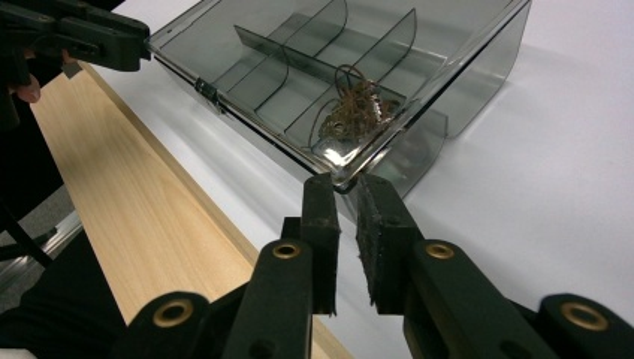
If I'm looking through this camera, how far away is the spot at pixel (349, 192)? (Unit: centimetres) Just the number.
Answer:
10.3
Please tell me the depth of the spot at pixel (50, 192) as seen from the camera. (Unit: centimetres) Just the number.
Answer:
131.0
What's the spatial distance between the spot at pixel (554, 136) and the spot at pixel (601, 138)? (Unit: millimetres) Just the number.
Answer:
18
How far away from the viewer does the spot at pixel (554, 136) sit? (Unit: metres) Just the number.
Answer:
0.149
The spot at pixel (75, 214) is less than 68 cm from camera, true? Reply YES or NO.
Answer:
NO
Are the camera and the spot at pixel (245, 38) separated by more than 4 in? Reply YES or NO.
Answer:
YES
